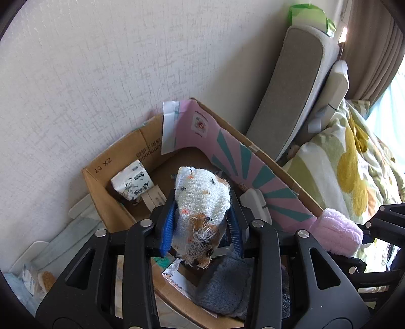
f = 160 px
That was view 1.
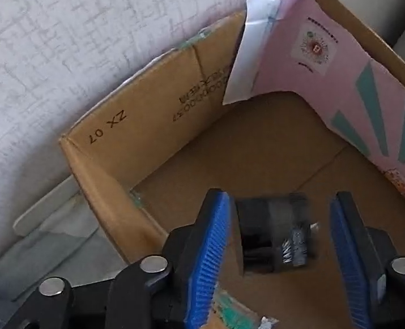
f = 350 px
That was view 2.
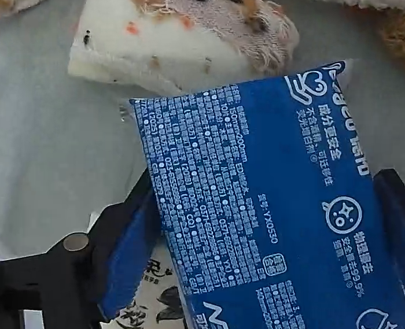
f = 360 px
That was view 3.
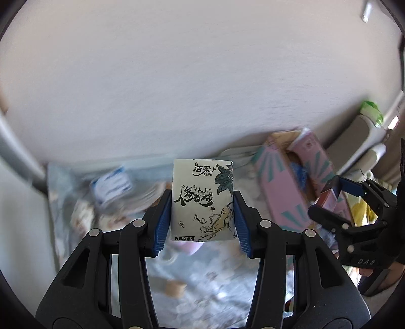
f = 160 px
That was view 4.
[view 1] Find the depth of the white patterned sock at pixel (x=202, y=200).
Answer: 105 millimetres
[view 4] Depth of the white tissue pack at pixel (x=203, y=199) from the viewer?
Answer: 108 millimetres
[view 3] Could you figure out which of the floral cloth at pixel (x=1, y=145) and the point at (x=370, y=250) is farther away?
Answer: the floral cloth at pixel (x=1, y=145)
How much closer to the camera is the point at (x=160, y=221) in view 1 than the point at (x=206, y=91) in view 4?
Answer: 127 millimetres
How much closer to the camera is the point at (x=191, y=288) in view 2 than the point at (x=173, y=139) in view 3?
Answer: 21 millimetres
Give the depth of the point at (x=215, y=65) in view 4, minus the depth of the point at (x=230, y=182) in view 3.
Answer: 83 millimetres
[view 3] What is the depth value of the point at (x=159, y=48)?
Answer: 111 millimetres
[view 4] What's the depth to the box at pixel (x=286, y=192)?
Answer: 271 millimetres
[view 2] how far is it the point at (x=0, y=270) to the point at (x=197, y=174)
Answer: 177 millimetres
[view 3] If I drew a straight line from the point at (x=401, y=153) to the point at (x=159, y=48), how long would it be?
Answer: 98 millimetres
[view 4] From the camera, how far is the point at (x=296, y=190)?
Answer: 246 millimetres
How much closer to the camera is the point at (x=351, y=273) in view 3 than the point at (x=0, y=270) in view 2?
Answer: 144 millimetres
